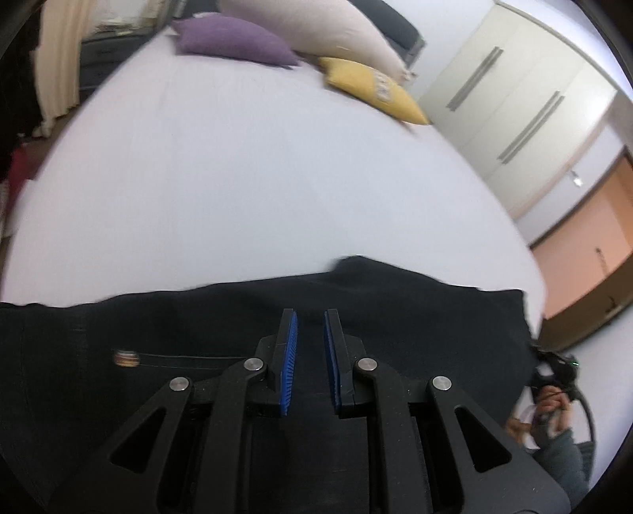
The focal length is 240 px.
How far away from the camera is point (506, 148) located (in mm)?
1847

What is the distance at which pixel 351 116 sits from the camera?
56.6cm

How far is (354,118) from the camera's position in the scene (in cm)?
56.8

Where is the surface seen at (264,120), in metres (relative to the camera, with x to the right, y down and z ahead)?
(-0.081, -0.231, 0.358)

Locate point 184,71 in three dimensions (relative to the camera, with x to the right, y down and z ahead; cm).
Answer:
(-31.0, -44.9, 39.7)

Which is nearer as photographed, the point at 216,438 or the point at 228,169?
the point at 216,438

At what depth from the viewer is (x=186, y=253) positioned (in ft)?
0.588

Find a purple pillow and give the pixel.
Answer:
(234,42)

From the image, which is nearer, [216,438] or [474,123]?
[216,438]

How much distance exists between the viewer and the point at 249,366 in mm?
75

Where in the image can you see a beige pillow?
(316,27)

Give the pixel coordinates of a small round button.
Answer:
[126,358]

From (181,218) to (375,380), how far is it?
0.653 feet

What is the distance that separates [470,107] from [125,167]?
3.245m

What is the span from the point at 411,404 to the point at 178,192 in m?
0.244

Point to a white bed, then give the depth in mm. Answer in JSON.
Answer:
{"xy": [245, 181], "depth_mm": 253}

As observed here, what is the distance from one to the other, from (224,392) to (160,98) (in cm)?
46.2

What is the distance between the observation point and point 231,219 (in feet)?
0.714

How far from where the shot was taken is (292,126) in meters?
0.381

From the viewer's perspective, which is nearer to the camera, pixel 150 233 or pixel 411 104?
pixel 150 233

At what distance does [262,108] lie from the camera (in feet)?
1.270

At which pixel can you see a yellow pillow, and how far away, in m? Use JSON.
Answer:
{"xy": [372, 88], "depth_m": 0.690}
